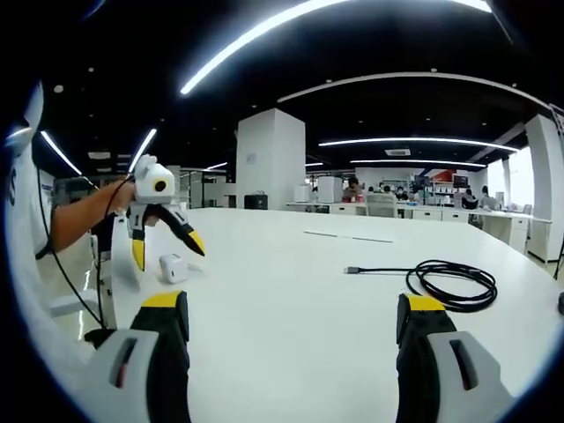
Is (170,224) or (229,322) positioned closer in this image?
(229,322)

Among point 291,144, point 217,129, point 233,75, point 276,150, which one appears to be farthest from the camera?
point 217,129

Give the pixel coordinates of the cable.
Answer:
(449,281)

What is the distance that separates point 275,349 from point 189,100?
387.1 cm

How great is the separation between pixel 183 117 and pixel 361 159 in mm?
4868

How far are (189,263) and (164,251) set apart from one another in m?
0.132

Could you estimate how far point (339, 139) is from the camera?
15.482 feet

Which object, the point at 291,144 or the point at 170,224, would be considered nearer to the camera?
the point at 170,224

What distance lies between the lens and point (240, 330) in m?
0.154

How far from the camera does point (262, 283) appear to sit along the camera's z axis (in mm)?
263

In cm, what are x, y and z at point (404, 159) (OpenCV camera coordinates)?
(343.5, -170.1, 476.2)

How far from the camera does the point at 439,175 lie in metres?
4.471

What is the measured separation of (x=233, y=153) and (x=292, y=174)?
5.349 ft

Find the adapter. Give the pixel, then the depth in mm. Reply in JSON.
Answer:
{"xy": [173, 269], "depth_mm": 230}

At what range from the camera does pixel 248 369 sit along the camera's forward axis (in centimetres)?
10.3

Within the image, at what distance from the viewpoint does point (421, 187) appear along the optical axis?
4.688 meters

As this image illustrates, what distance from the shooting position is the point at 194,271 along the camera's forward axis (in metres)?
0.286

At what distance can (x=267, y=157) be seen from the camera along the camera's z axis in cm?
327.4

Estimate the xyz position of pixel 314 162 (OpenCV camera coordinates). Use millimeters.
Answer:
(662, -1554, 5283)
